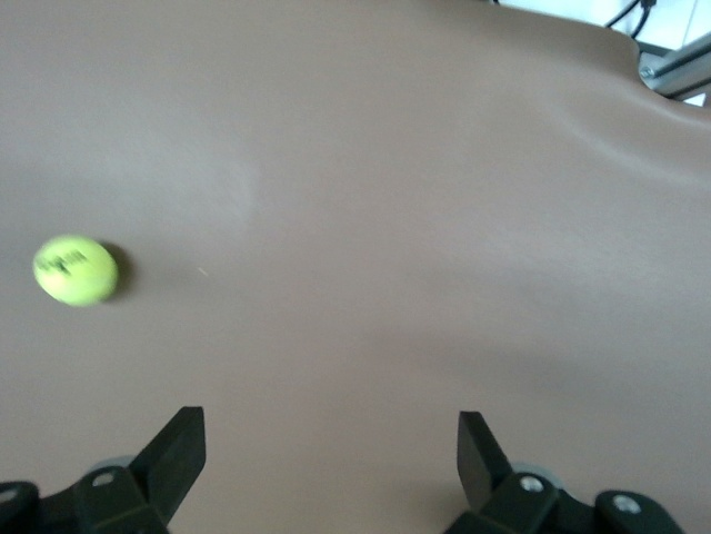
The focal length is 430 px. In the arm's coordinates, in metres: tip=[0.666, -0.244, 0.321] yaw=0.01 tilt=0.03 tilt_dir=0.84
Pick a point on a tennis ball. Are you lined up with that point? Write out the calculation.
Tennis ball: at (74, 269)
Going straight down, the gripper lands at: (344, 308)
Offset right in the image: about -0.264 m
Offset up in the image: about 0.053 m
Image right, in the arm's axes = (cos(yaw), sin(yaw)) = (cos(0.01), sin(0.01)) = (1.000, 0.010)
Image up, in the arm's axes = (-sin(yaw), cos(yaw)) = (-0.010, 1.000)
Move = offset right * image right + offset up * image up = -0.264 * (1.000, 0.010) + 0.053 * (-0.010, 1.000) = (-0.265, 0.050) m
New position = tip + move = (0.666, -0.244) + (-0.265, 0.050) = (0.401, -0.194) m
Distance to move = sqrt((-0.265)^2 + 0.050^2) = 0.270 m
Lined up (within 0.02 m)? 0.270 >= 0.02, so no
